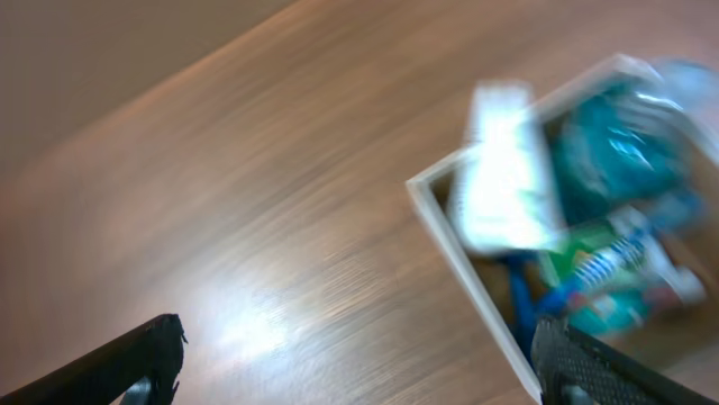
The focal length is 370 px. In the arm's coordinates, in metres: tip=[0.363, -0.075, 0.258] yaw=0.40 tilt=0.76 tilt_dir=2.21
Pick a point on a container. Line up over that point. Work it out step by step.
Container: pixel (672, 339)
Where the gripper would land: (420, 315)
Error right in the image ≈ 0.206 m
Error up in the image ≈ -0.018 m
Image right, in the arm's axes = (cos(yaw), sin(yaw)) = (cos(0.40), sin(0.40)) = (0.921, 0.389)
Image up, in the arm's axes = (-sin(yaw), cos(yaw)) = (-0.389, 0.921)
Move = error right * image right + error up * image up = 0.206 * (0.921, 0.389) + (-0.018) * (-0.389, 0.921) = (0.197, 0.064) m
Target = tip + move = (0.363, -0.075) + (0.197, 0.064) = (0.560, -0.011) m
Length of the move = sqrt(0.197^2 + 0.064^2) = 0.207 m
Lined up before moving (within 0.02 m)? 0.207 >= 0.02, so no
